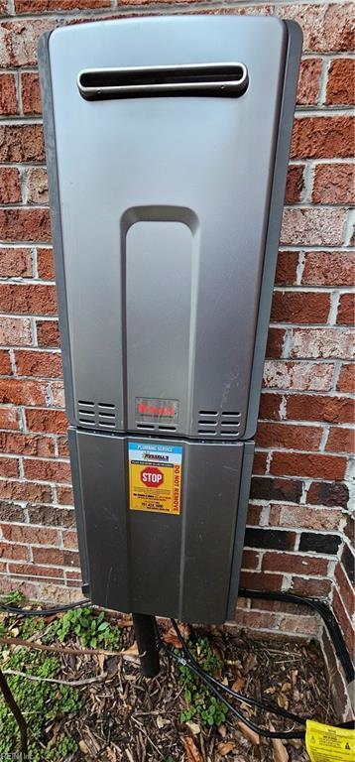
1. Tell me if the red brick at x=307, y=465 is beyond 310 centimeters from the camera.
no
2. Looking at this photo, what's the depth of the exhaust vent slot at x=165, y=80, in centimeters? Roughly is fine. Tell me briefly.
Maybe 81 centimeters.
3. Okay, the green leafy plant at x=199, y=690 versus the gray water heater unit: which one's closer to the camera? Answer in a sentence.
It looks like the gray water heater unit is nearer.
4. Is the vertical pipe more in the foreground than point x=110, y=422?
no
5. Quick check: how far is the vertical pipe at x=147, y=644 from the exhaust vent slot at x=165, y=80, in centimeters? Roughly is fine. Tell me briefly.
About 129 centimeters apart.
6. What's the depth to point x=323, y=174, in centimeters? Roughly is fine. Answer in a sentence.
I'd estimate 108 centimeters.
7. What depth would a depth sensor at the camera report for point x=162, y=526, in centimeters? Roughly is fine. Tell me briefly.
Around 107 centimeters.
